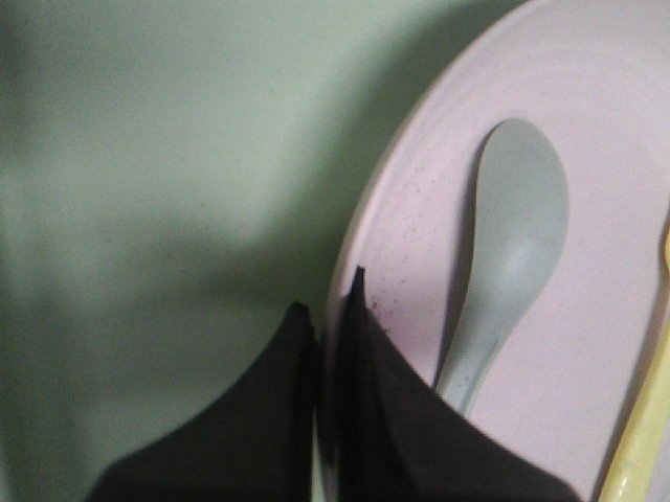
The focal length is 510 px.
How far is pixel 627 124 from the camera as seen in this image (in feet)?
0.641

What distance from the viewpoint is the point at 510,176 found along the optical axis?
16.5cm

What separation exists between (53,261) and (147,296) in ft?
0.070

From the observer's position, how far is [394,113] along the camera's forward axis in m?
0.160

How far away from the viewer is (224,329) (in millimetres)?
133

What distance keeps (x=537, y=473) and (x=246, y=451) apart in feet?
0.116

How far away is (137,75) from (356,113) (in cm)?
6.1

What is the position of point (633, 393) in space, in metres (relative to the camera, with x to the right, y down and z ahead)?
(0.123, 0.068, 0.213)

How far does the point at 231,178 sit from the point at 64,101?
0.041 metres

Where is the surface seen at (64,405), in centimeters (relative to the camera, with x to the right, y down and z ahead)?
(-5.9, 3.8, 11.2)

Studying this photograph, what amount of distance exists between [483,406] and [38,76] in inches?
6.37

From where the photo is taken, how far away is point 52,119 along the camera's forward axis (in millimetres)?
113

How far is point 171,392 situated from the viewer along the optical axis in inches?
4.96

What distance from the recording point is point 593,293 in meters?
0.198

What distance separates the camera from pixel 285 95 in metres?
0.141

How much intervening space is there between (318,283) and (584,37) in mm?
120

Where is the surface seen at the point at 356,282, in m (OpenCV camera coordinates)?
(0.005, 0.013, 0.122)

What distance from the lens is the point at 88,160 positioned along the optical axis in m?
0.117

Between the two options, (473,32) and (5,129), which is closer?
(5,129)

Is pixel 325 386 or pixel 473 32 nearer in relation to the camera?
pixel 325 386

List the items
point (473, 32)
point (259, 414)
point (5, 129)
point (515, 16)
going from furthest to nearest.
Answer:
point (473, 32) > point (515, 16) > point (5, 129) > point (259, 414)

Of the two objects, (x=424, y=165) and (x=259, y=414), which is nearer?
(x=259, y=414)

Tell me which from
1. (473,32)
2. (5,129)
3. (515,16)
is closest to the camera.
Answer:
(5,129)
